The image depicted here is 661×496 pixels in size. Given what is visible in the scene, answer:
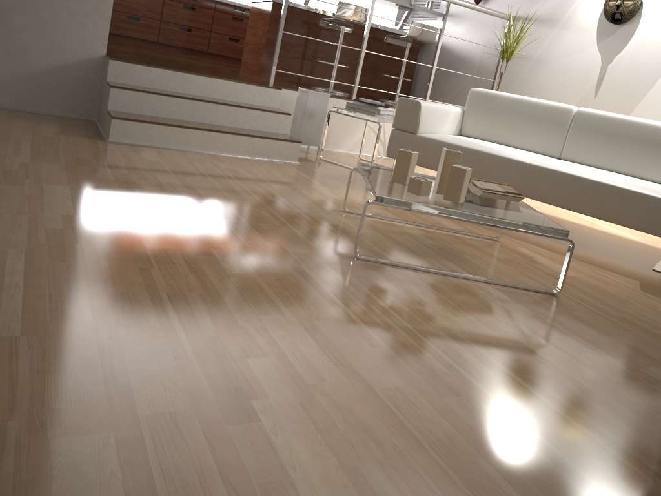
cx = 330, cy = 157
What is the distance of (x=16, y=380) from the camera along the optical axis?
100 cm

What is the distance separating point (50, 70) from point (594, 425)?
362 centimetres

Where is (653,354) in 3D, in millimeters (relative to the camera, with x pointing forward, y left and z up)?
(1722, -984, -601)

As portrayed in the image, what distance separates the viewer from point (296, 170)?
3.55 m

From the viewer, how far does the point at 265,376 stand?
1.17m

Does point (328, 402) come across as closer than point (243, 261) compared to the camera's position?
Yes

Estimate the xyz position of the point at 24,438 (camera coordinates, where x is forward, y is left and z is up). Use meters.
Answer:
(0.87, 0.47, -0.43)

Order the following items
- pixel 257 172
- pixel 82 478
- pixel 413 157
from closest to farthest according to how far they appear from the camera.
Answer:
1. pixel 82 478
2. pixel 413 157
3. pixel 257 172

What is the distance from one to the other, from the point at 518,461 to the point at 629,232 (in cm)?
314

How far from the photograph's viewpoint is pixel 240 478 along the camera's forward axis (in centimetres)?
88

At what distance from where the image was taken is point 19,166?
236 cm

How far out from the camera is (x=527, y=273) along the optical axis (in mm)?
2317

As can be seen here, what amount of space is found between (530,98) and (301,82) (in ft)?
8.94

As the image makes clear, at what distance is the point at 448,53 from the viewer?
6.14 meters

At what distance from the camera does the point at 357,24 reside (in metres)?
5.41

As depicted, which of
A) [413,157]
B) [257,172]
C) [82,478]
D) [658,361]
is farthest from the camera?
[257,172]

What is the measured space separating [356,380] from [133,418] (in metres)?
0.48

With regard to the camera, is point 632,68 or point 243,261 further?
point 632,68

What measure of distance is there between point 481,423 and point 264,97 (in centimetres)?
322

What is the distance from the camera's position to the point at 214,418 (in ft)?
3.31

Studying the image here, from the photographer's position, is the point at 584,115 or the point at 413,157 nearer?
the point at 413,157

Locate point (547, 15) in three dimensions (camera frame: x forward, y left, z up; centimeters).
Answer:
(499, -192, 126)

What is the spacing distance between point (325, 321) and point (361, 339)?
0.37ft
